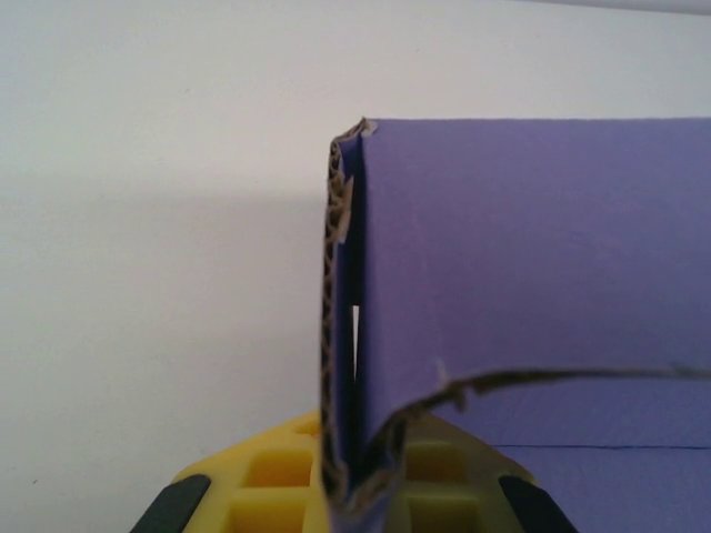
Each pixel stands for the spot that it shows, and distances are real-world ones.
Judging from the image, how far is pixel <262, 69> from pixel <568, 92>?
25.7 cm.
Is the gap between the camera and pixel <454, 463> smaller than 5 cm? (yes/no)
No.
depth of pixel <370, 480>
6.3 cm.
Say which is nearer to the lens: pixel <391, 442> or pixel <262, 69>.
Pixel <391, 442>.
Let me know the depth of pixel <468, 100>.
34.4 cm.
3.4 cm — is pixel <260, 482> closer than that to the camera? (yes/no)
No.
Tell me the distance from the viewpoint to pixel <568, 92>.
37.0 cm.
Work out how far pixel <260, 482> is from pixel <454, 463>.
3.2 cm.
